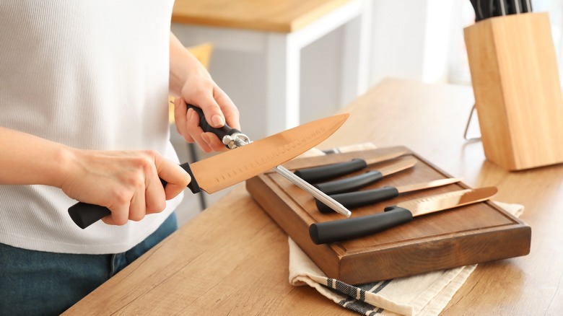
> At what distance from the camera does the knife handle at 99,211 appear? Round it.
41 inches
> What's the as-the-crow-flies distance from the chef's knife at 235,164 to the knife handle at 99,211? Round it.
7 inches
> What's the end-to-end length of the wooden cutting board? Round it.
13 inches
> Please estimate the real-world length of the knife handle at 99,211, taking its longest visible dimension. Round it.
5 inches
